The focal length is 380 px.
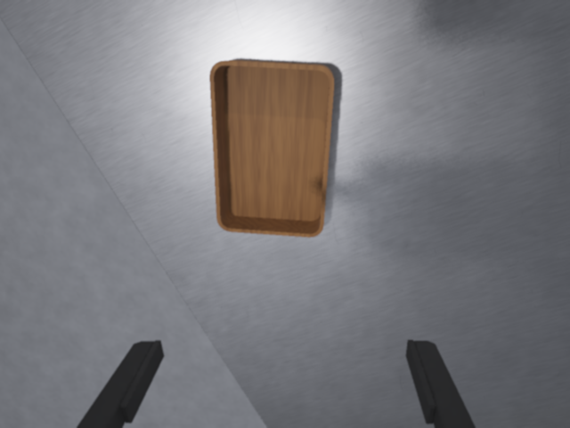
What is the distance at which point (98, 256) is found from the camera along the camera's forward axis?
4.820 ft

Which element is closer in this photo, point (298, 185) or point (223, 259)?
point (298, 185)

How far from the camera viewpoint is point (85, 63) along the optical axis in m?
0.312

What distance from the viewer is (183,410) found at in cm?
176.0

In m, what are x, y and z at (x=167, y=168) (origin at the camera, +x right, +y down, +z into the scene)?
(-0.102, -0.041, 0.340)

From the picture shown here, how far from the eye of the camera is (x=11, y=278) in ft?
5.107

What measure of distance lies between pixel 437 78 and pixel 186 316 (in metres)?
1.449

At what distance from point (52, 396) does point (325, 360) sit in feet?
6.275

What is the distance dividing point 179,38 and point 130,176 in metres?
0.126

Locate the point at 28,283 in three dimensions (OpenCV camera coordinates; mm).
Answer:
(-1009, 272, 1557)

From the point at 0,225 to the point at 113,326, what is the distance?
0.562 m

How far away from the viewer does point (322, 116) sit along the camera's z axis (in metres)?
0.304

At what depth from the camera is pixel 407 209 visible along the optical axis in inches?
12.97

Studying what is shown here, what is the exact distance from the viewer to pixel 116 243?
143.8cm

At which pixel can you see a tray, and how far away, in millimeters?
[271, 145], 318 millimeters

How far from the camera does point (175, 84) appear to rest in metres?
0.310

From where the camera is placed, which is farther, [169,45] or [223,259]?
[223,259]
